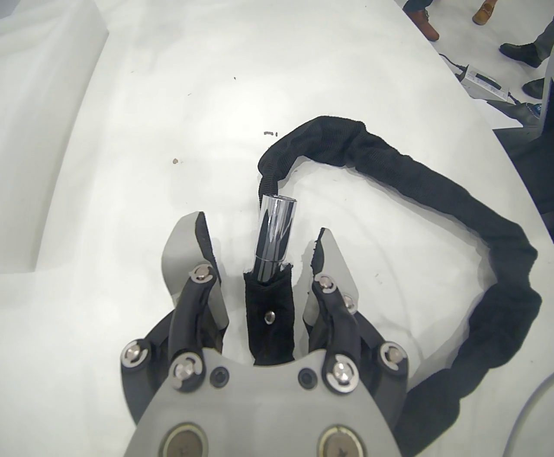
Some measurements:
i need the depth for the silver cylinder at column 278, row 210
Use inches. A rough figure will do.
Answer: It's roughly 4 in from the lens.
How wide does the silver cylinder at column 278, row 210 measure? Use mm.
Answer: Best guess: 16 mm.
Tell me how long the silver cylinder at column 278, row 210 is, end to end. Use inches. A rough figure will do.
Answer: It's 2 in long.
